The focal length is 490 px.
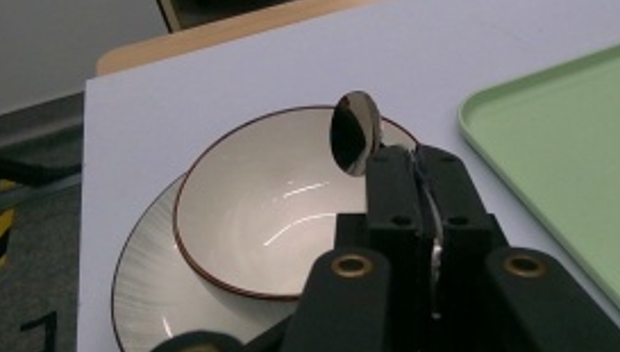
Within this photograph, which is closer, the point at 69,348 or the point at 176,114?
the point at 176,114

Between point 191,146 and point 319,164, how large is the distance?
0.138m

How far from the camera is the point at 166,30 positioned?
1.439 m

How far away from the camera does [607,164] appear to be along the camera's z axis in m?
0.288

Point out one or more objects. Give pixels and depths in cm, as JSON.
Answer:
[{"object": "white bowl", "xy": [264, 212], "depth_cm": 26.6}, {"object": "ribbed white plate", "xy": [144, 289], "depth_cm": 25.4}, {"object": "metal spoon", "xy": [355, 130], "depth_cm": 18.7}]

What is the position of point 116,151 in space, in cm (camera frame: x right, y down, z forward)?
(-14.2, -1.9, 38.0)

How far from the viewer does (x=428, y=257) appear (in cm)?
8.2

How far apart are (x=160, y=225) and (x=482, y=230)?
228 millimetres

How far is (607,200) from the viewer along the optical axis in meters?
0.269

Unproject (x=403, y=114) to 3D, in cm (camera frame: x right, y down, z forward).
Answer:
(6.9, -4.5, 35.7)

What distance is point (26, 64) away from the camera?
4.570 ft

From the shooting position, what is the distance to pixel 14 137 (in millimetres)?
1515

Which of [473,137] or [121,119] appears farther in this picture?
[121,119]

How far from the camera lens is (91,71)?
4.754ft

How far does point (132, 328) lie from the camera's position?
0.237m

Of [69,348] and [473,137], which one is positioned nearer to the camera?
[473,137]

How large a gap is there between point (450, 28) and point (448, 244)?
39.8 cm

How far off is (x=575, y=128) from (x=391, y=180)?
274 millimetres
